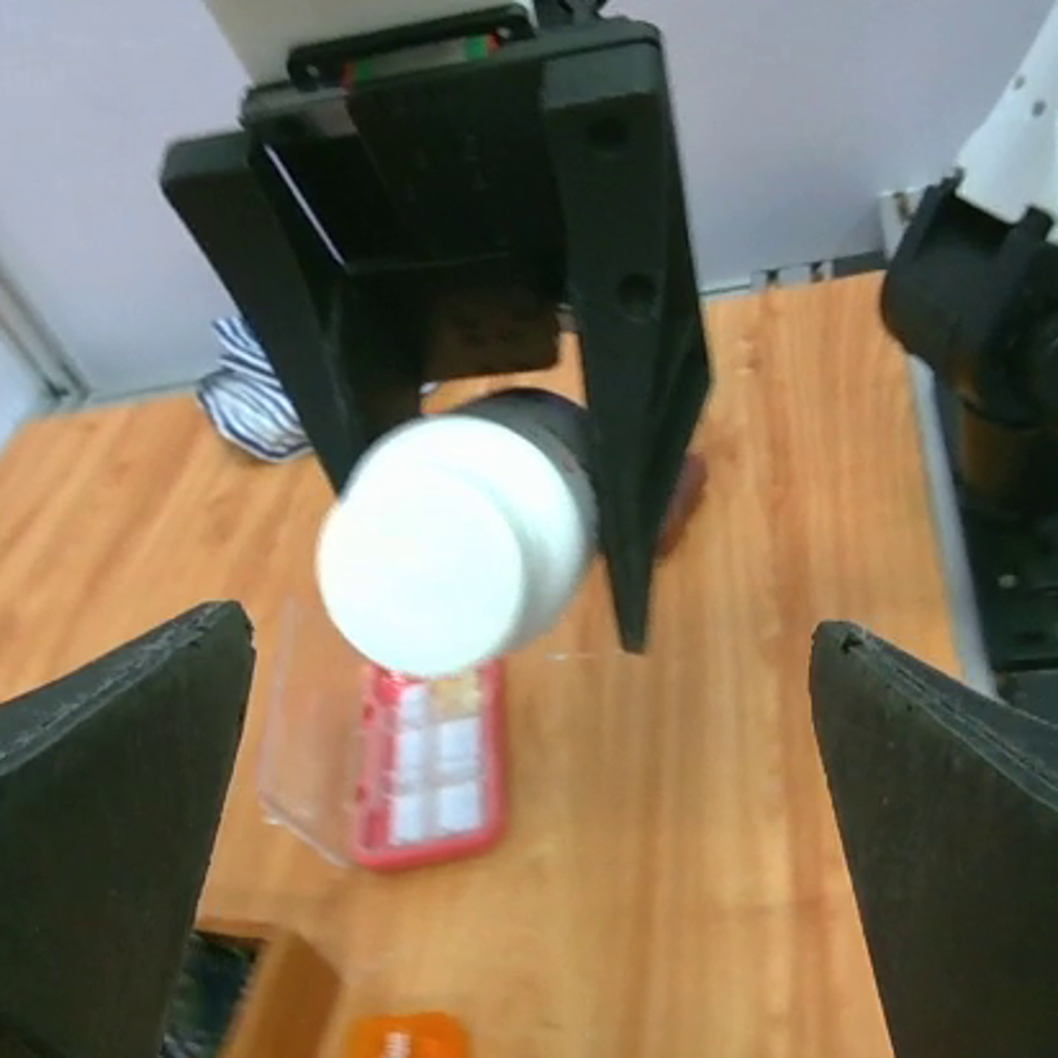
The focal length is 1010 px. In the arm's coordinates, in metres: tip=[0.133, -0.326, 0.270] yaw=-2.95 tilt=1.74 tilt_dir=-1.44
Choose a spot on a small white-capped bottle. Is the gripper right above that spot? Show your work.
Small white-capped bottle: at (455, 553)
Going straight down, the gripper lands: below the picture
Error right in the picture ≈ -0.013 m
Error up in the picture ≈ 0.026 m
Picture right, in the arm's axes = (cos(yaw), sin(yaw)) = (cos(-2.95), sin(-2.95)) = (-0.982, -0.190)
Picture up, in the arm's axes = (-sin(yaw), cos(yaw)) = (0.190, -0.982)
Move = error right × picture right + error up × picture up = -0.013 × (-0.982, -0.190) + 0.026 × (0.190, -0.982) = (0.018, -0.023) m
Goal = tip + move = (0.133, -0.326) + (0.018, -0.023) = (0.151, -0.349) m
Distance to move = √(0.018² + (-0.023)²) = 0.029 m
Lined up (within 0.02 m)? 0.029 ≥ 0.02, so no
